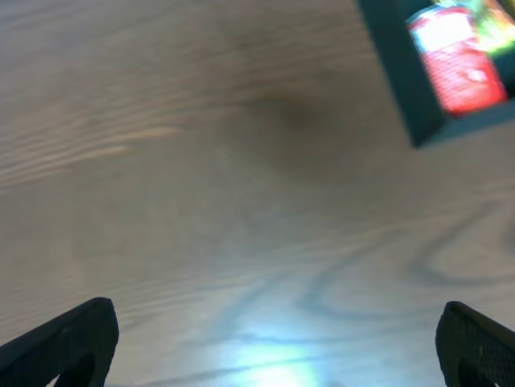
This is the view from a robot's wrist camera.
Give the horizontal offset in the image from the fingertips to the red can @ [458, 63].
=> right: 15.8cm
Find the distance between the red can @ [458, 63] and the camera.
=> 29.6cm
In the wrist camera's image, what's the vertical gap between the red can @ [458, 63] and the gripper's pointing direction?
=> up: 4.2cm
